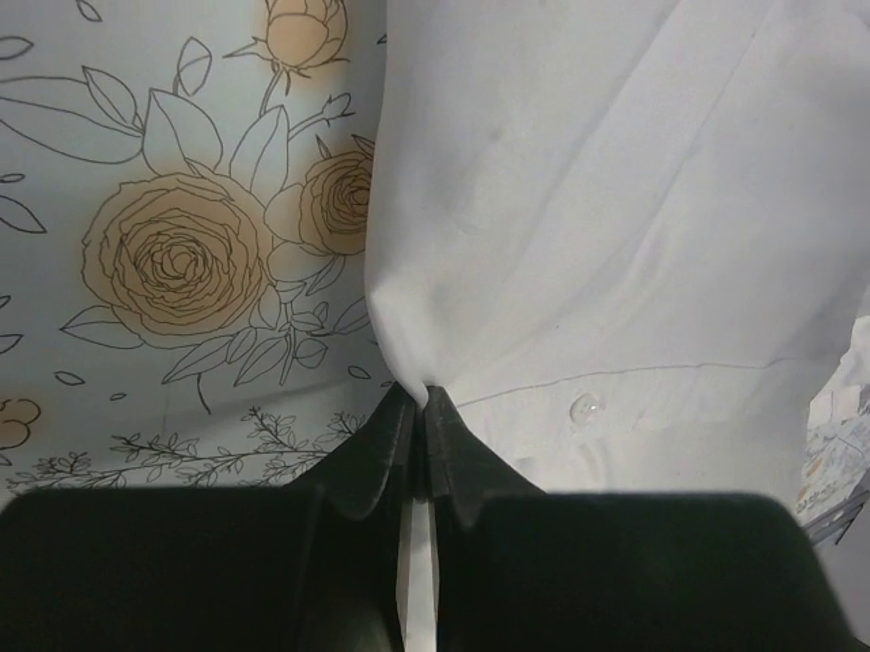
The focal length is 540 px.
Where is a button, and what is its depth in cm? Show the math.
Position in the image: (587, 406)
Edge pixels: (572, 421), (597, 396)
Size in the image = √((597 - 572)² + (421 - 396)²) = 35 px
Real size ≈ 1.4 cm
Distance = focal length · real size / size in the image = 540 · 1.4 / 35 = 21.6 cm
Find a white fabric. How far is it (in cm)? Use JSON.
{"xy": [617, 216], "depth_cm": 17.6}
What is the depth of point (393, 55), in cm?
12.1
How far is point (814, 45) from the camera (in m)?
0.184
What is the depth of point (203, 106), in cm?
10.6
